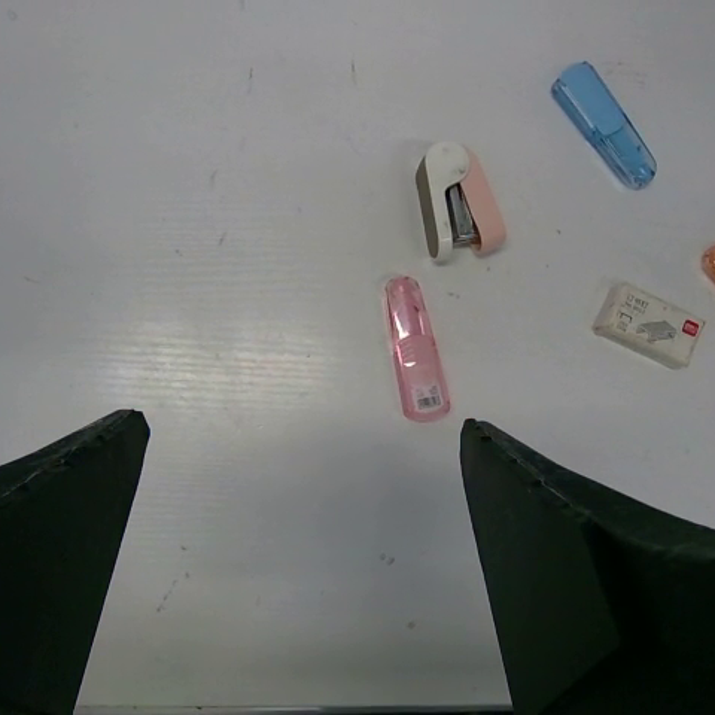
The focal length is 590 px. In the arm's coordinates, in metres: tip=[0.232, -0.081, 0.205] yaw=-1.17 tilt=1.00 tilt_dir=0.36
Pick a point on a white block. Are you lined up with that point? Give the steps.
White block: at (651, 323)
Where the gripper would land if lowered straight down: (295, 431)
Offset right in the image: about 0.206 m
Offset up in the image: about 0.063 m
Image right, in the arm's axes = (cos(yaw), sin(yaw)) = (cos(-1.17), sin(-1.17)) = (0.390, -0.921)
Image up, in the arm's axes = (-sin(yaw), cos(yaw)) = (0.921, 0.390)
Move = offset right * image right + offset up * image up = 0.206 * (0.390, -0.921) + 0.063 * (0.921, 0.390) = (0.138, -0.165) m
Target = tip + move = (0.232, -0.081) + (0.138, -0.165) = (0.370, -0.246) m
Length of the move = sqrt(0.138^2 + (-0.165)^2) = 0.215 m
Lined up (within 0.02 m)? 0.215 >= 0.02, so no
